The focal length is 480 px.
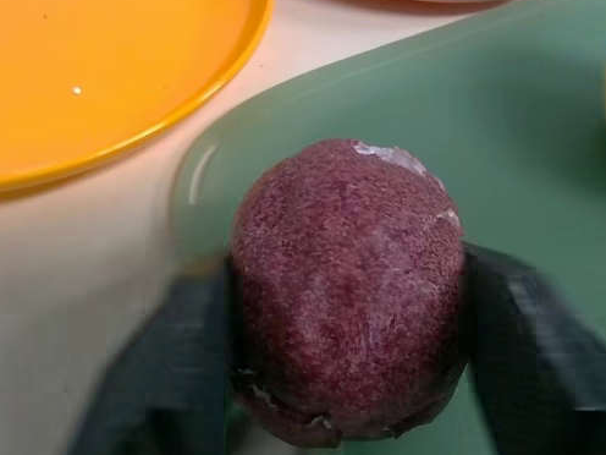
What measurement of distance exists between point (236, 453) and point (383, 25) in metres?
0.176

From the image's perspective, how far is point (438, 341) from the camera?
8.3 cm

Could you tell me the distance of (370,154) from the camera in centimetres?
9.8

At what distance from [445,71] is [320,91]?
0.174 ft

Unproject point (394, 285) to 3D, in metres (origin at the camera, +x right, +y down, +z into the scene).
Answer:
(0.015, 0.010, 0.081)

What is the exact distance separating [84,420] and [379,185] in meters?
0.060

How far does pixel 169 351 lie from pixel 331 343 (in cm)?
2.6

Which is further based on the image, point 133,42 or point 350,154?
point 133,42

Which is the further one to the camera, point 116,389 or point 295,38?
point 295,38

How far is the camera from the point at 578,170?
0.165 meters

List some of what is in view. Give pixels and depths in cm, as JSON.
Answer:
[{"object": "purple ball", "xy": [346, 285], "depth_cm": 8.1}]

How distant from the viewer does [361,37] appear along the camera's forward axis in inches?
7.90

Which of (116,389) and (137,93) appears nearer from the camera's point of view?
(116,389)

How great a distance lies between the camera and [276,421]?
0.285 ft

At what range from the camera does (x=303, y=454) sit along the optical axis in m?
0.104

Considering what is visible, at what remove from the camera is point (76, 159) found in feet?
0.453

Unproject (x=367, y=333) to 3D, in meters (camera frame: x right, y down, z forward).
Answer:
(0.010, 0.017, 0.078)

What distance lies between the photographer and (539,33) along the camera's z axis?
21.0 cm
